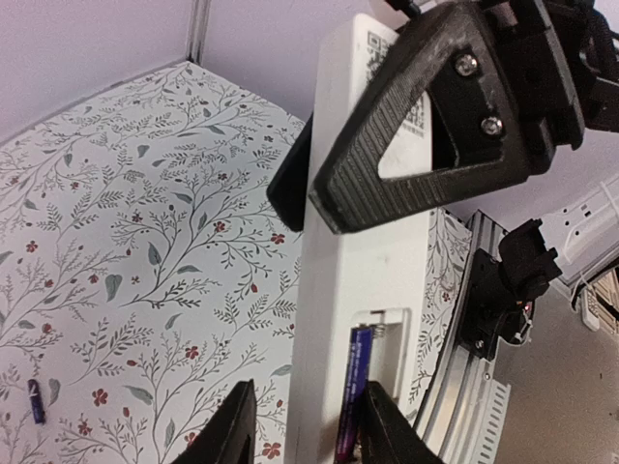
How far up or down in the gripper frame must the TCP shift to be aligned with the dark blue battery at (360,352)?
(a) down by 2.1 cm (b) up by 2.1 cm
(b) up by 2.1 cm
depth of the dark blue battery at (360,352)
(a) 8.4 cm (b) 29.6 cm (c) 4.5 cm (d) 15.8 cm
(a) 8.4 cm
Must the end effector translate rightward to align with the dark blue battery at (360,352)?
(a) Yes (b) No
(a) Yes
